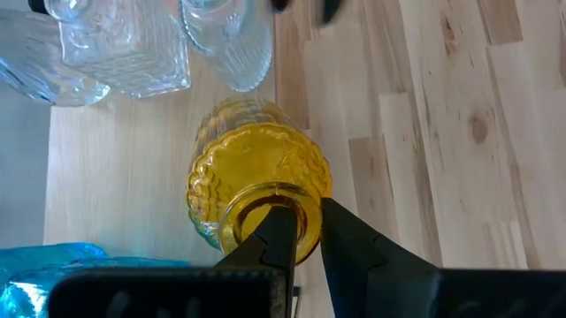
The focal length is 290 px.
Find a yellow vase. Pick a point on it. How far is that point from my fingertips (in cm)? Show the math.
Where the fingertips would meet: pixel (311, 211), depth ≈ 11.0 cm
Yellow vase: pixel (260, 169), depth ≈ 10.6 cm
Ahead = object depth − fingertip depth = 10.6 − 11.0 = -0.4 cm
Right of the fingertips ≈ -1.9 cm
Down from the fingertips ≈ -1.6 cm
Straight-line distance = √(ahead² + right² + down²) = √((-0.4)² + (-1.9)² + (-1.6)²) = 2.5 cm
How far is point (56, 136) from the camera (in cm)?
23.9
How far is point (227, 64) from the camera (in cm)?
18.1
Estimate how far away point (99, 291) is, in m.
0.034
